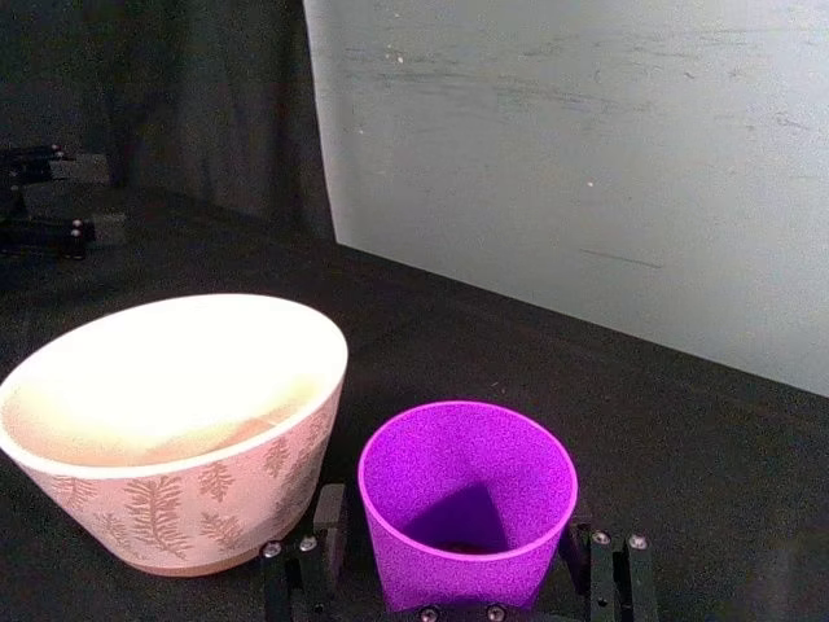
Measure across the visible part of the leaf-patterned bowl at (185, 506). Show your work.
True span ≈ 13.0 cm
Edge pixels: (173, 299), (173, 574)
Span in pixels = 574 − 299 = 275 px
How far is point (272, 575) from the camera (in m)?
0.127
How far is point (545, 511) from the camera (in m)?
0.151
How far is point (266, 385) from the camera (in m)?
0.275
